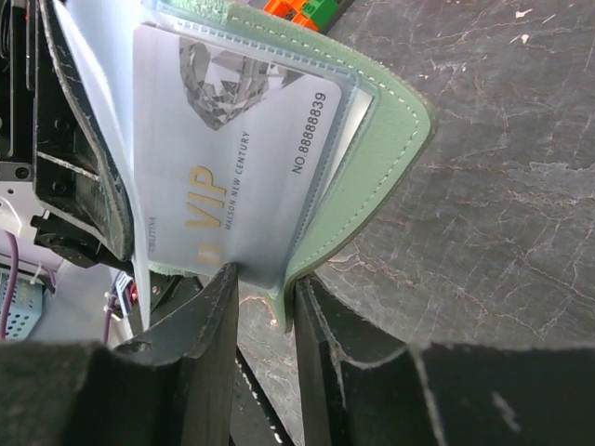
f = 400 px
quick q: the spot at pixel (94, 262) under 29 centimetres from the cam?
no
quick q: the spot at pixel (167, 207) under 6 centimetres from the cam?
no
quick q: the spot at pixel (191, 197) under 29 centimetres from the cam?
yes
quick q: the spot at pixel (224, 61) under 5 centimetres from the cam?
no
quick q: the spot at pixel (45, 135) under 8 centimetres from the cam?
no
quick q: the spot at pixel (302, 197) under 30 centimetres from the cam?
yes
